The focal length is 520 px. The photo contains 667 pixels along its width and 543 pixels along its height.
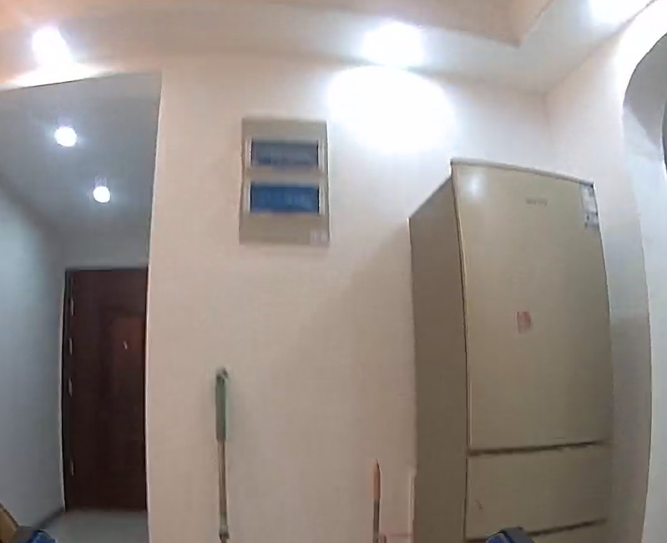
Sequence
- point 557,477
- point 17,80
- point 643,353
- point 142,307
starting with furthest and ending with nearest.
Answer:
point 142,307 → point 17,80 → point 643,353 → point 557,477

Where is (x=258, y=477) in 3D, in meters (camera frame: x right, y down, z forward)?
(-0.247, 0.685, 1.605)

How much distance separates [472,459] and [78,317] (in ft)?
12.486

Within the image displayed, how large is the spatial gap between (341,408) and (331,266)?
49.9 centimetres

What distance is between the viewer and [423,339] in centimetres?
171.3

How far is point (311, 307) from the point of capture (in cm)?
178.4

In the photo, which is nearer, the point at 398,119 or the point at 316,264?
the point at 316,264

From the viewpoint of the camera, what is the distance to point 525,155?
2.122 m

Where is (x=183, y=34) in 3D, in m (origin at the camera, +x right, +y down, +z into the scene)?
(-0.549, -0.963, 1.822)

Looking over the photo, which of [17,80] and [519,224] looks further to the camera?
[17,80]

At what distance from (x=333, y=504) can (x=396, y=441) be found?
0.310 meters

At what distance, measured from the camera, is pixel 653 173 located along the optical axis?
171.2 centimetres

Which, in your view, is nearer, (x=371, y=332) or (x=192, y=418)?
(x=192, y=418)

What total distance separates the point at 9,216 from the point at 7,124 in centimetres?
104.5

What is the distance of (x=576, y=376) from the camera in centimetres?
137.4

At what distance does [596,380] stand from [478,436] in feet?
1.437

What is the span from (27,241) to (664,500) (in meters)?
4.083

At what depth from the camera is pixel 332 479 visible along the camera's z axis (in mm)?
1645

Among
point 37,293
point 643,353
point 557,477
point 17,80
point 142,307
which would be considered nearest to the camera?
point 557,477

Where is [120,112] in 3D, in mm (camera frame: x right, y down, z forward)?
(-1003, -825, 2297)

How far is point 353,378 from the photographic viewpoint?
5.732 feet

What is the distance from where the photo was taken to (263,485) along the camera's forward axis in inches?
63.02

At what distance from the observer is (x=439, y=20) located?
1.817 metres
